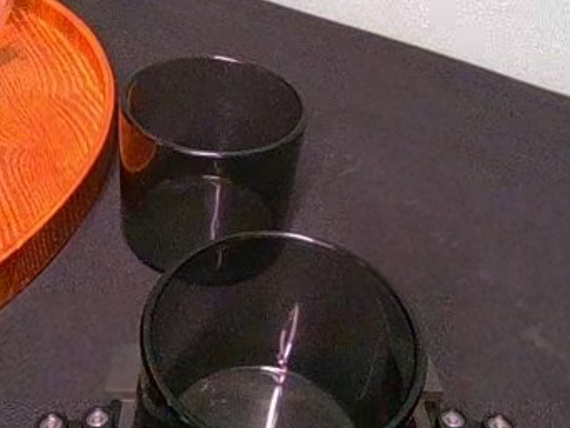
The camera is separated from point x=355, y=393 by 0.190 metres.
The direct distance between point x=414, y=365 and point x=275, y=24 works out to 0.295 metres.
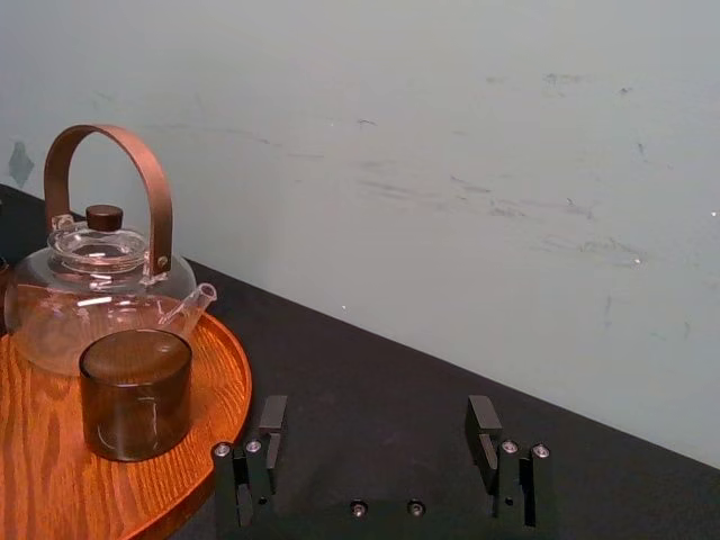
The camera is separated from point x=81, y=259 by 0.324 metres.
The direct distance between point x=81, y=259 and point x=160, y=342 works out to 0.099 metres.
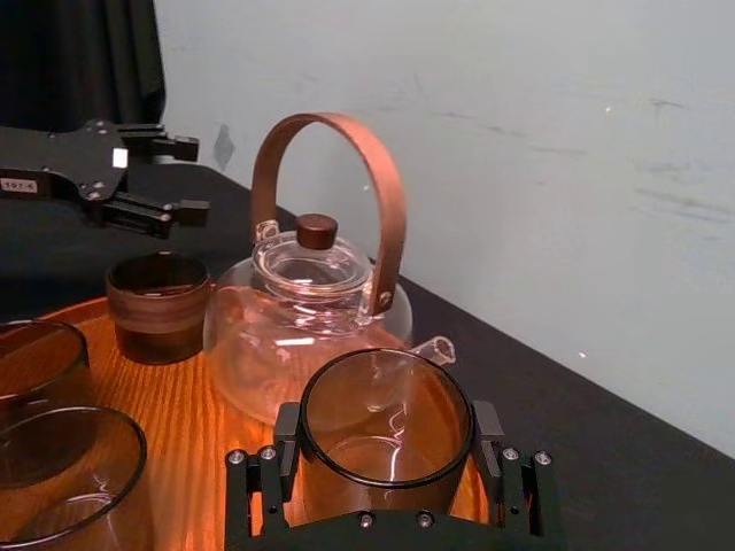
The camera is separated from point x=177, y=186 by 0.700 metres.
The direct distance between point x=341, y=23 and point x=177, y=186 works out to 0.357 metres.
